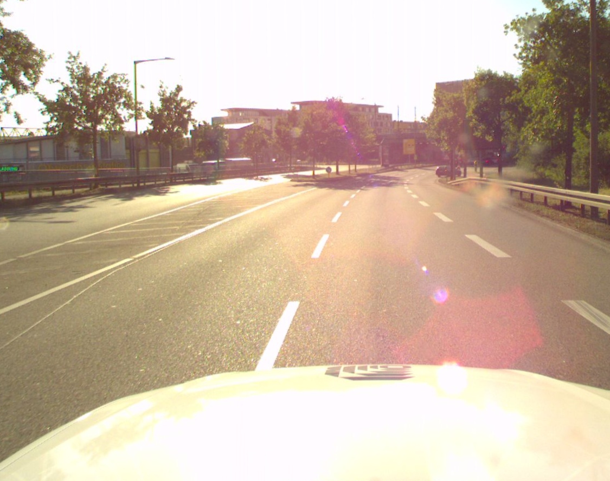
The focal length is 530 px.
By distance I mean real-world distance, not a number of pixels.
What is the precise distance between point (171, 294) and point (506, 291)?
164 inches

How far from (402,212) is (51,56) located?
1401 centimetres

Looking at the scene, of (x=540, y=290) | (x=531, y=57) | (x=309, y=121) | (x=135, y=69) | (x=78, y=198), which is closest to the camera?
(x=540, y=290)

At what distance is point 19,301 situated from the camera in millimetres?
6853

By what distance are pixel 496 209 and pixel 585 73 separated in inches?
229

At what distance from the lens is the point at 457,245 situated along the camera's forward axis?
32.9 feet

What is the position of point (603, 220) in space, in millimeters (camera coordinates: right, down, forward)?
(7536, -485, 12542)

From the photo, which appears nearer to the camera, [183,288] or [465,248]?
[183,288]

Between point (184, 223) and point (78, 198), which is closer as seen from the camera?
point (184, 223)

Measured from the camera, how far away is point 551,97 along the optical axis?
14243 mm

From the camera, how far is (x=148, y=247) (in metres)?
10.8

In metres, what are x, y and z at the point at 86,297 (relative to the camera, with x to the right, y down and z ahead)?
(-2.64, 0.65, 6.99)

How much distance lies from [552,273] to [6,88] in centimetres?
2009

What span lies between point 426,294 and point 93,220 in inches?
516

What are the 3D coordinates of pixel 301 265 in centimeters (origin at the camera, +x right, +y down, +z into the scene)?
(-2, 37, 851)

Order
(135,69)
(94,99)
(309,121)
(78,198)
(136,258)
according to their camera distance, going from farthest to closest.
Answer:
(309,121) > (135,69) > (94,99) > (78,198) > (136,258)

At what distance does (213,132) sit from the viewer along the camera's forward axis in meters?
53.9

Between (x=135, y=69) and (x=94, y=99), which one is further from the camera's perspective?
(x=135, y=69)

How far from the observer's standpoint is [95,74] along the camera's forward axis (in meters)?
31.2

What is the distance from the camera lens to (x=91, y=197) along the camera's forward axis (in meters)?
27.4

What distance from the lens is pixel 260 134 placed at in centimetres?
6674

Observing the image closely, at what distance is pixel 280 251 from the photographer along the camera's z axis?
991cm

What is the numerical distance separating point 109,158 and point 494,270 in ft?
191
